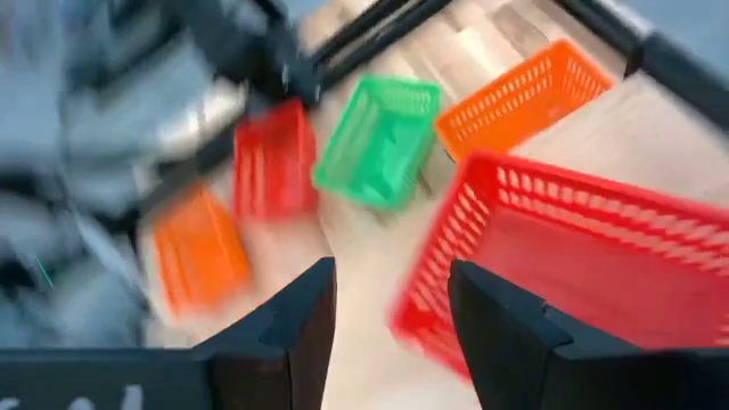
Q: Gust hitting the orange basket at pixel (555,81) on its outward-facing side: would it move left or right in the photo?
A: left
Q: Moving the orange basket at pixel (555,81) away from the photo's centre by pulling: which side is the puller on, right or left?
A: right
